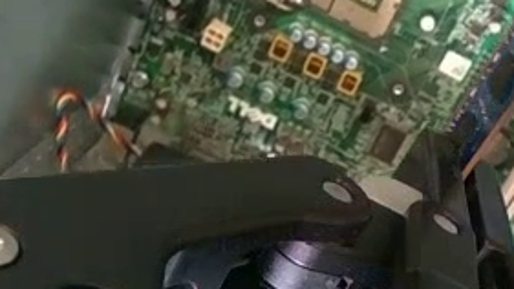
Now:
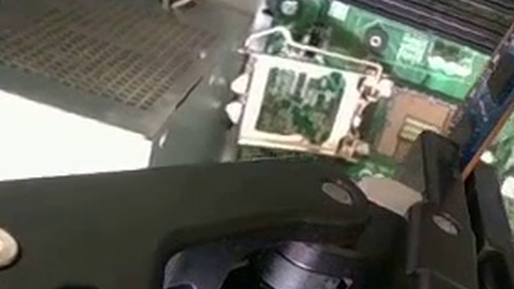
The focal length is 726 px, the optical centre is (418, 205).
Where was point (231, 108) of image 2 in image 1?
out of view
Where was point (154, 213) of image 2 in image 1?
on the gripper
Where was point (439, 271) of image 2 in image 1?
on the gripper
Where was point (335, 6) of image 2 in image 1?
out of view
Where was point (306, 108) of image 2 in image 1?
out of view
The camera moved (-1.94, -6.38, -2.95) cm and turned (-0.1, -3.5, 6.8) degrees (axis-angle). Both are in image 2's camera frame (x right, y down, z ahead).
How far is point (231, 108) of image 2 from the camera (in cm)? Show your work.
Match in image 1: out of view, so can't triangulate
Depth ≈ 33.6 cm
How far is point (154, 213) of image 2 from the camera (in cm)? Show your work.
Match in image 1: it moves with the camera, so can't triangulate
Depth ≈ 8.9 cm
